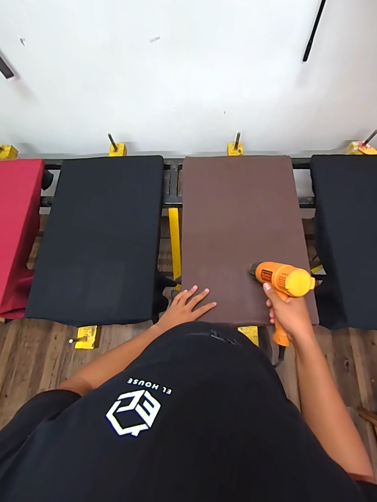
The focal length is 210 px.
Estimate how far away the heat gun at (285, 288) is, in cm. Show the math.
Edges: (252, 264), (280, 362)
Physical span ≈ 24.3 cm
Span in the image = √((280 − 252)² + (362 − 264)²) = 102 px
Depth = focal length × physical span ÷ span in the image = 210 × 24.3 ÷ 102 = 50.0 cm
